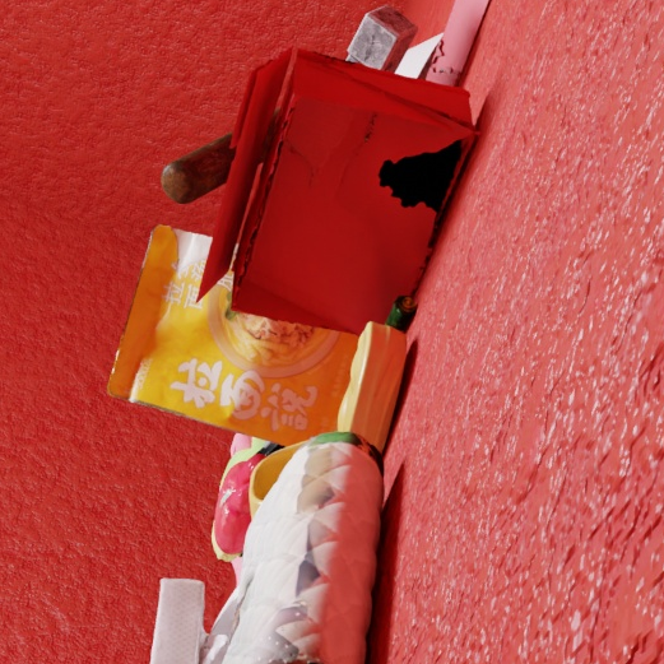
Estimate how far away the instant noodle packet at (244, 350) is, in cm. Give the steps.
Edges: (129, 310), (350, 375)
Real size ≈ 20.6 cm
Size in the image = √((350 − 129)² + (375 − 310)²) = 230 px
Focal length ≈ 1170 px
Distance from the camera = focal length × real size ÷ size in the image = 1170 × 20.6 ÷ 230 = 104.8 cm
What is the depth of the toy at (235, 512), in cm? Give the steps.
Edges: (248, 450), (223, 560)
Real size ≈ 10.5 cm
Size in the image = √((248 − 223)² + (560 − 450)²) = 113 px
Distance from the camera = focal length × real size ÷ size in the image = 1170 × 10.5 ÷ 113 = 108.7 cm
